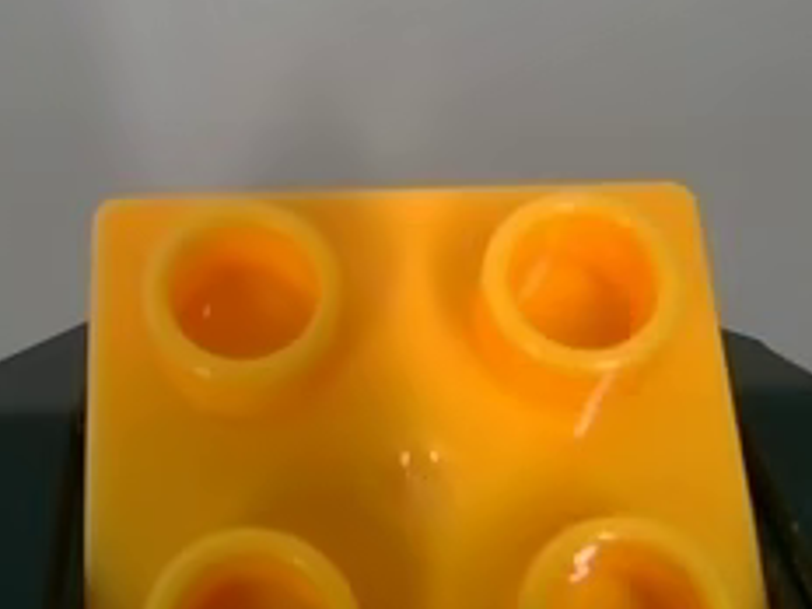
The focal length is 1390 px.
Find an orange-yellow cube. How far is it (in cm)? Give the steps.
Position in the image: (421, 512)
Endpoints: (85, 526), (750, 508)
Span in the image = √((750 - 85)² + (526 - 508)²) = 665 px
True span ≈ 3.4 cm
Depth = focal length × true span / span in the image = 1390 × 3.4 / 665 = 7.1 cm
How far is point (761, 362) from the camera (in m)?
0.08
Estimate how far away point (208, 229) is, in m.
0.07
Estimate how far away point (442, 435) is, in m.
0.07
